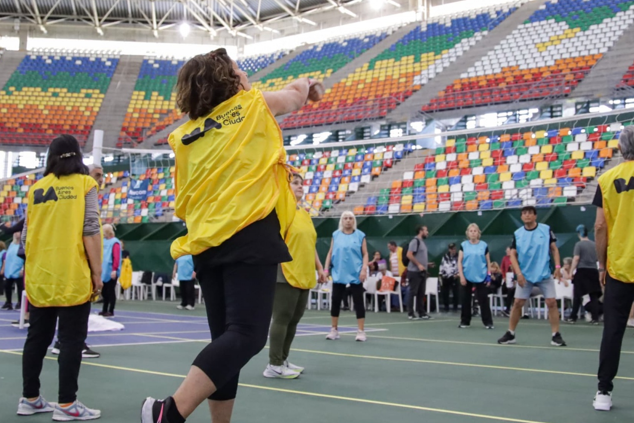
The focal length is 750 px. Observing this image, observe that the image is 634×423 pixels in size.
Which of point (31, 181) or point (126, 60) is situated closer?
point (31, 181)

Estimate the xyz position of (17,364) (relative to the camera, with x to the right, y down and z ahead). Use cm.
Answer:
(-278, 141, 693)

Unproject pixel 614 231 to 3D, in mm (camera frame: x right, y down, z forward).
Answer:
(2119, 132, 5376)

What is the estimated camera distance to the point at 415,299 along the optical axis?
17.5 m

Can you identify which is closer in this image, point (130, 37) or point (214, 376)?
point (214, 376)

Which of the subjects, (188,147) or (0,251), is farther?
(0,251)

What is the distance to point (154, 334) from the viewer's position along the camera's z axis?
1095 centimetres

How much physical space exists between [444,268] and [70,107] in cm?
2708

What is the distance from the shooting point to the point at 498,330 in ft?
43.8

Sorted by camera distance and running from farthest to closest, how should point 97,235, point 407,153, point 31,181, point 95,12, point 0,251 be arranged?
point 95,12 > point 31,181 > point 407,153 > point 0,251 > point 97,235

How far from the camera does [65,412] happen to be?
4.53m

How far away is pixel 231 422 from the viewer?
458 cm

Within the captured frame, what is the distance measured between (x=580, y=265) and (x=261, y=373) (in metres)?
7.24

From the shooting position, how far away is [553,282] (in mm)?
10728

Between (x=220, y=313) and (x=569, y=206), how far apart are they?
55.7ft

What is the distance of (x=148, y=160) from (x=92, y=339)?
21.2 m

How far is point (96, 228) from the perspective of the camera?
4.86 m

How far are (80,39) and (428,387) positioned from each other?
4244 cm

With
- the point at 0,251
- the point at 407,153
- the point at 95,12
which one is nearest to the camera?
the point at 0,251

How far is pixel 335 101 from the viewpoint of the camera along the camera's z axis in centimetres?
3426

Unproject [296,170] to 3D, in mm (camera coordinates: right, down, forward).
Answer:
(-177, -352, 6351)

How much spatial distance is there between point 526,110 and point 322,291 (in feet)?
39.6

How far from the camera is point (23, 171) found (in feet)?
118
